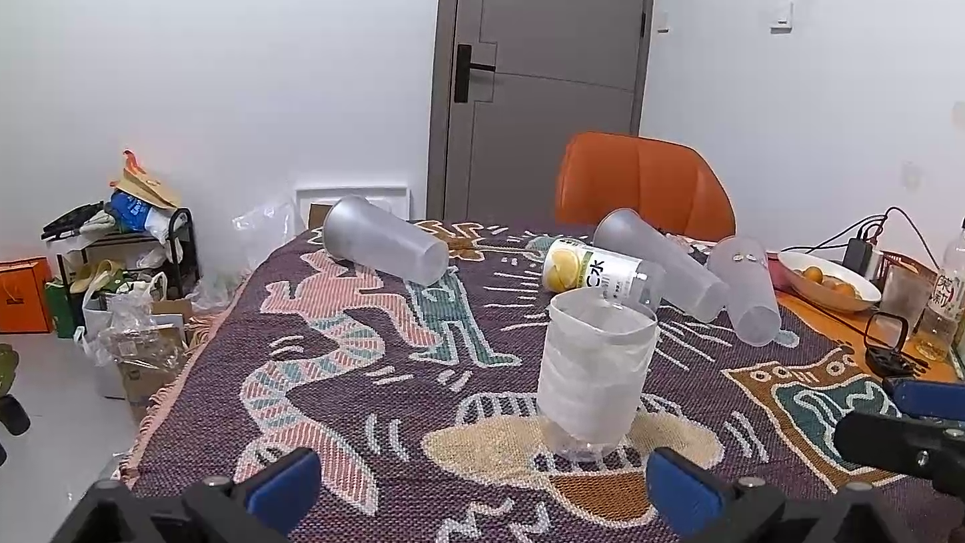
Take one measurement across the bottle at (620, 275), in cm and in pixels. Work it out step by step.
Real size ≈ 13.4 cm
Endpoints: (544, 261), (664, 284)
Apparent size = sqrt((664 - 544)^2 + (284 - 261)^2) = 122 px
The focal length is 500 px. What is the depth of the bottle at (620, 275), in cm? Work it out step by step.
Distance = focal length * real size / apparent size = 500 * 13.4 / 122 = 54.9 cm
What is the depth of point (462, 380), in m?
0.40
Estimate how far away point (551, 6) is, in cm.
163.5
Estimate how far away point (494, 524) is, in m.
0.27
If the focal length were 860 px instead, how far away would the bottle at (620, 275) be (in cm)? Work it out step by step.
Distance = focal length * real size / apparent size = 860 * 13.4 / 122 = 94.5 cm
